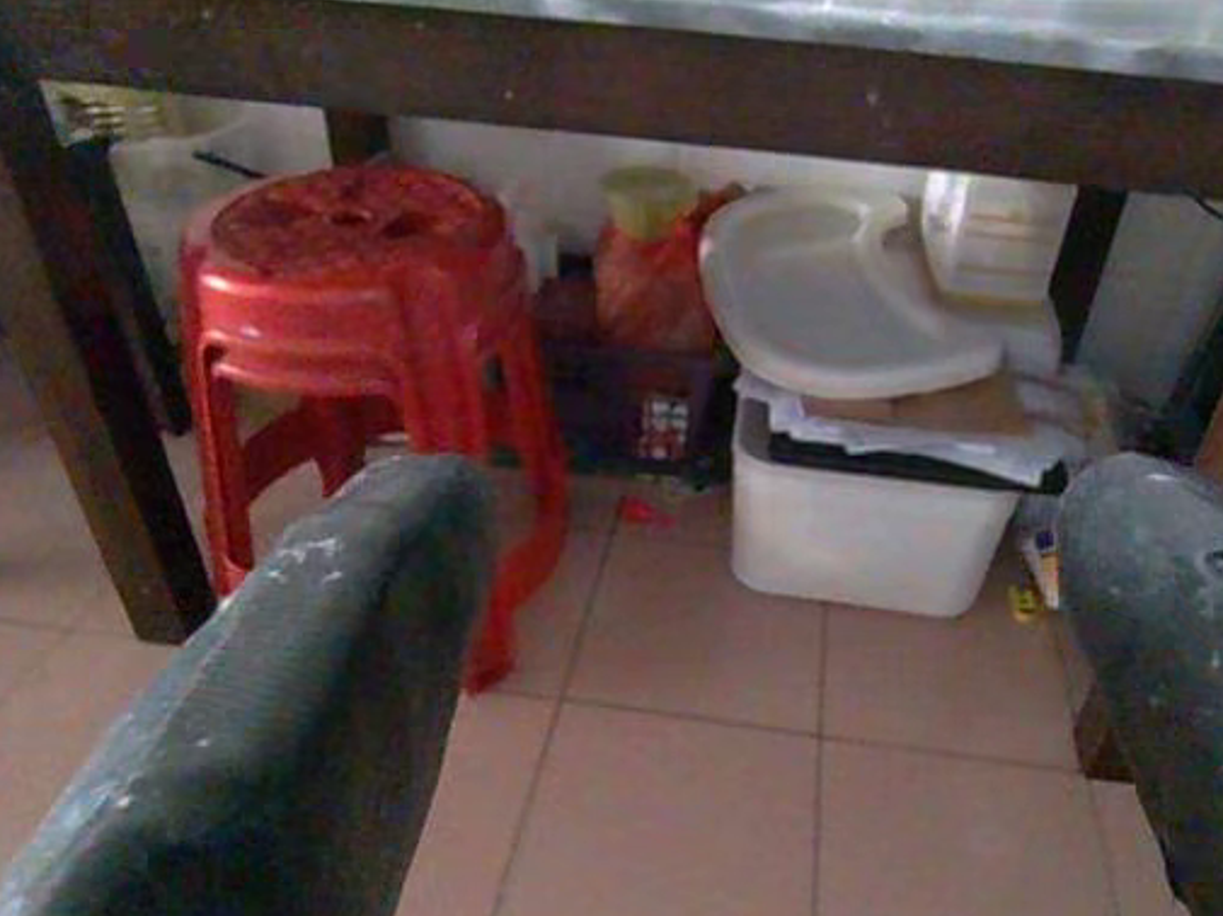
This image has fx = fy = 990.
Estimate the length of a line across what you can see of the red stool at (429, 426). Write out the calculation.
Real size ~ 35.2 cm
Edges: (203, 456), (551, 410)
Apparent size = sqrt((551 - 203)**2 + (456 - 410)**2) = 351 px
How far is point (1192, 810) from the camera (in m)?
0.073
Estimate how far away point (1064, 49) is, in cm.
56.4
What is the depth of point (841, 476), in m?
1.035
